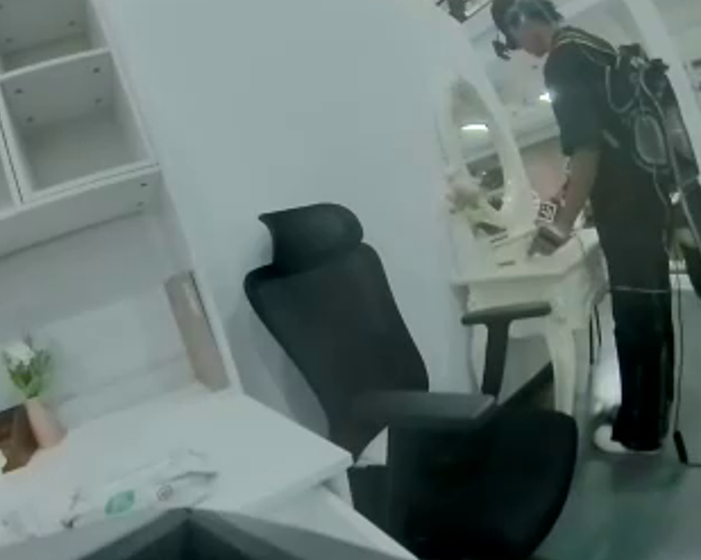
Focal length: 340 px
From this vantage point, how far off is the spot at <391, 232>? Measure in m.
1.293 m.
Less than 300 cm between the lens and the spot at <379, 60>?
Yes.
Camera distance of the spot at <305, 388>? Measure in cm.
101.5 cm.
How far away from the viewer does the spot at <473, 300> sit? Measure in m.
1.438 m.
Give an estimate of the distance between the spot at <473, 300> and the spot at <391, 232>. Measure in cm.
43.9 cm.
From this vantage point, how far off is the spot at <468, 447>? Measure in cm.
81.0 cm.
